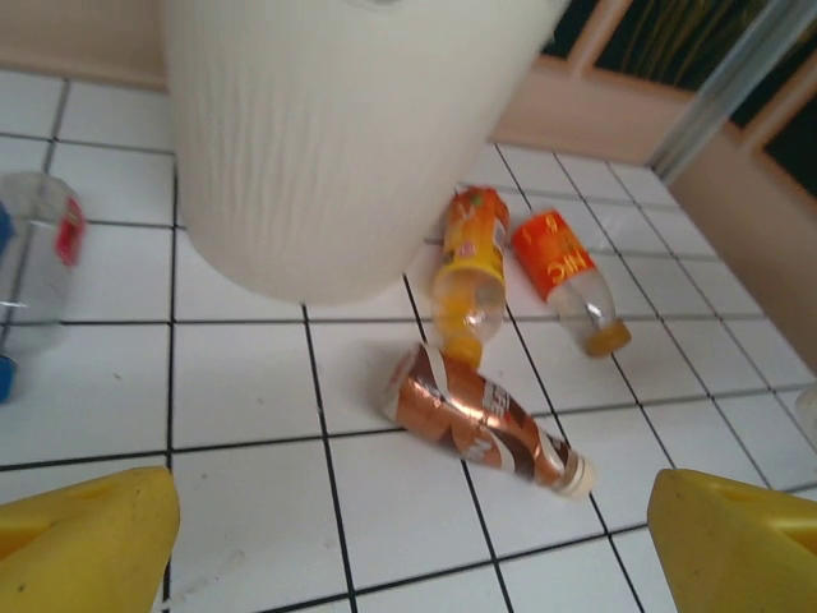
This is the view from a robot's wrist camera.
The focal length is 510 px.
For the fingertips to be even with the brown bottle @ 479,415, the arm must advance 204mm.
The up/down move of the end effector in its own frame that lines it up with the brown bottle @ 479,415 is 142mm down.
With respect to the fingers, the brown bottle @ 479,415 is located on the right.
